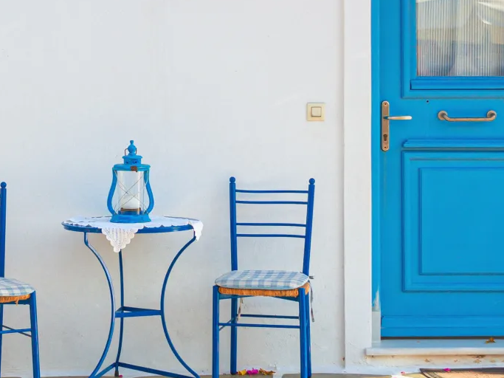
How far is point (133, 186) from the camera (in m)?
4.71
